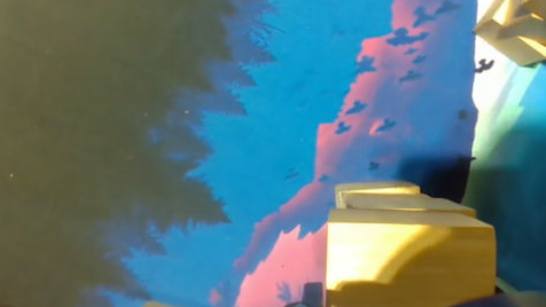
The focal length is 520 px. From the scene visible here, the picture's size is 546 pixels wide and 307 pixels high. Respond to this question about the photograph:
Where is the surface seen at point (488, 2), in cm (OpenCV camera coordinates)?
(17.2, -12.0, 40.7)

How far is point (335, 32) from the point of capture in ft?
1.359

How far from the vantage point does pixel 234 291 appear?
42.6 centimetres

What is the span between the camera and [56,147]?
429 mm

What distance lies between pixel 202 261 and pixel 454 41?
271 mm

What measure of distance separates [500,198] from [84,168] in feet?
1.108

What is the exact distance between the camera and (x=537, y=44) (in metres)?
0.358

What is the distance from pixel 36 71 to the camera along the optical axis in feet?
1.402

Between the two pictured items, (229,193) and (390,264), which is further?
(229,193)

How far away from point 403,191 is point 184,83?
19.6cm

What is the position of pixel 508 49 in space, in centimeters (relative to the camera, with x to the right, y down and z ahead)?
(18.2, -8.0, 39.2)

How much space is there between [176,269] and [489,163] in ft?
0.885

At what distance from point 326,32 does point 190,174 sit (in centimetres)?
15.8

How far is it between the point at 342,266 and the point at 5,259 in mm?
352

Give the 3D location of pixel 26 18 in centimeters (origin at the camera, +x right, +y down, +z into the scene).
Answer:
(-19.1, -10.5, 42.6)

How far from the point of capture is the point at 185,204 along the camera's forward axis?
0.426 meters

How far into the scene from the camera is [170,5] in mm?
420

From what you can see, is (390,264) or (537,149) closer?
(390,264)

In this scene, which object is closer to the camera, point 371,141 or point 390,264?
point 390,264

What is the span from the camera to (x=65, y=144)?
0.429 metres

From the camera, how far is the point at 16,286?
435mm
